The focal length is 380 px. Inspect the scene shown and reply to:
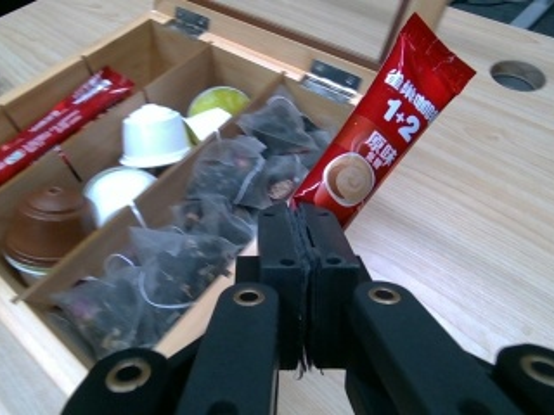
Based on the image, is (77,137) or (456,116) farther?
(456,116)

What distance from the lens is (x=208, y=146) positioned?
0.729 ft

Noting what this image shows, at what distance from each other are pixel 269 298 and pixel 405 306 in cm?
2.5

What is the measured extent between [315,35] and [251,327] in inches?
16.47

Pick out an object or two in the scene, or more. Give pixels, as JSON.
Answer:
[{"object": "red coffee sachet", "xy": [386, 121]}]

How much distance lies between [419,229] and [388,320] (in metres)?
0.224

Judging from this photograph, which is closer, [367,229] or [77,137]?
[77,137]

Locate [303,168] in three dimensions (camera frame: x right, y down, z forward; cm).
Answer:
(1.6, -2.4, 23.0)

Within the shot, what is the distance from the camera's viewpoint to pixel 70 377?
0.148 metres

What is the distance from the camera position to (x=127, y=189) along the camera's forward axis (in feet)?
0.732

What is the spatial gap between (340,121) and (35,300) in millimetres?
205

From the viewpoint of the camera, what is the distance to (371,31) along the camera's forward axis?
421mm

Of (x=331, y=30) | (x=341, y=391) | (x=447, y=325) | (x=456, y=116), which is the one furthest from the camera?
(x=331, y=30)

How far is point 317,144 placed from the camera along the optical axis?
0.246m

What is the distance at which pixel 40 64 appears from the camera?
400mm

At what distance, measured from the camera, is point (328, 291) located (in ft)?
0.261

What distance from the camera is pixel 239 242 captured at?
20.5 cm

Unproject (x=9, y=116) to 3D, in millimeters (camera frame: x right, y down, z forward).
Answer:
(-188, -64, 254)
